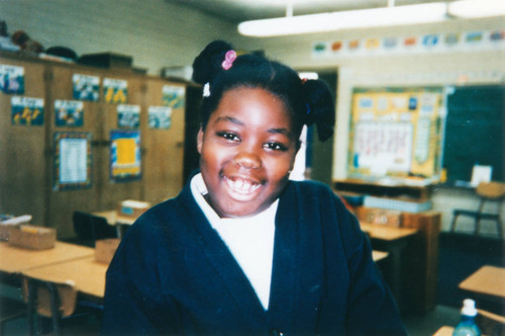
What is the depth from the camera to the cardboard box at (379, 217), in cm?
346.7
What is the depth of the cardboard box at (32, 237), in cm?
252.1
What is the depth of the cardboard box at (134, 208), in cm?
334.8
